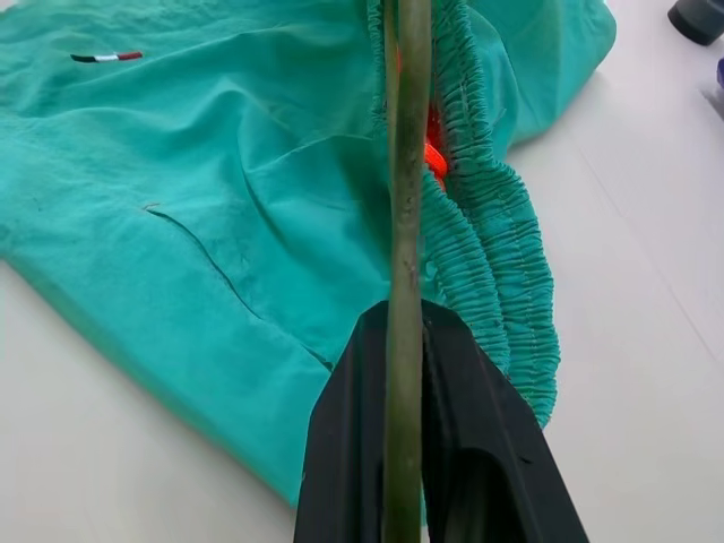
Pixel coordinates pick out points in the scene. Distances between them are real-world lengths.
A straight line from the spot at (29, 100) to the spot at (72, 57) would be 3.2 cm long.
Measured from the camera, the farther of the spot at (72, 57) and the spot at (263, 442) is the spot at (72, 57).
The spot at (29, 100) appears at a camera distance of 19.8 cm.
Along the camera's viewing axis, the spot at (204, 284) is 17.2 cm out.
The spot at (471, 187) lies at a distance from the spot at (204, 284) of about 10.5 cm.
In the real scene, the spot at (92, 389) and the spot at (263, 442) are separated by 6.5 cm, point to point.
